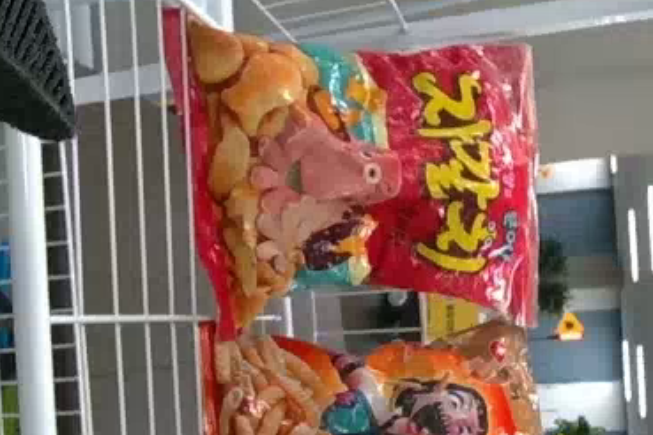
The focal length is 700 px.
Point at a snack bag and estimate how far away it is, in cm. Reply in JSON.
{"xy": [347, 168], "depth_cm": 36.1}
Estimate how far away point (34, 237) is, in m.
0.244
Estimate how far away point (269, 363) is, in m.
0.390
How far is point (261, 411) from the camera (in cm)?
36.8
